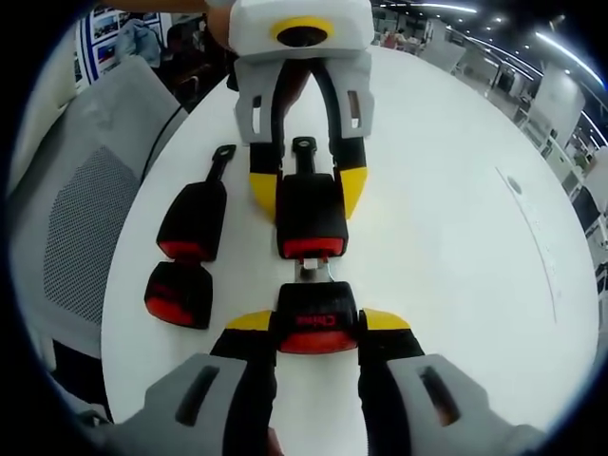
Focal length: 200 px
distance from camera to the point at [243, 304]? No need to be exact. 5 in.
Which one is farther, camera-wise: the point at [222, 297] or the point at [365, 100]? The point at [222, 297].
what depth is the point at [305, 126] at
No need to be exact. 10 in.
How far from the camera would you say the point at [396, 256] is? No need to be exact. 6 in.
Tell me the distance between the camera and the point at [335, 337]. No need to be exact. 4 in.
Looking at this photo, what's the depth of the point at [442, 349]? No need to be exact. 5 in.
